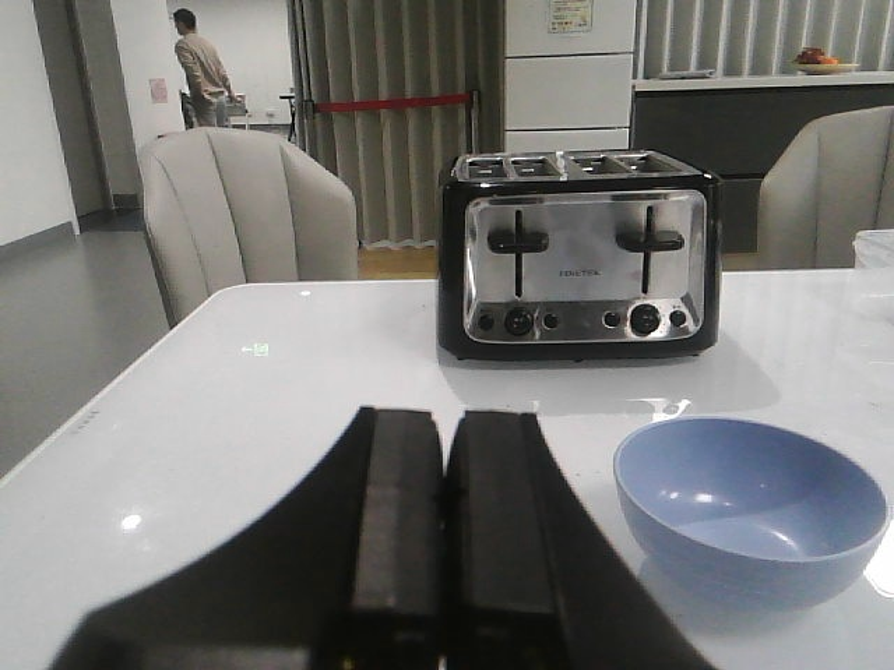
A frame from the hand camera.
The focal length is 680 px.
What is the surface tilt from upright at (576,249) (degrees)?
1°.
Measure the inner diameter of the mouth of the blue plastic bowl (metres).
0.13 m.
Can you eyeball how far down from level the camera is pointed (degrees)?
21°.
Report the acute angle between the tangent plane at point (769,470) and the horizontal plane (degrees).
63°.
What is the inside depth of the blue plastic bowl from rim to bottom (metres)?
0.05 m.
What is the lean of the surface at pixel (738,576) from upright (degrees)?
12°.
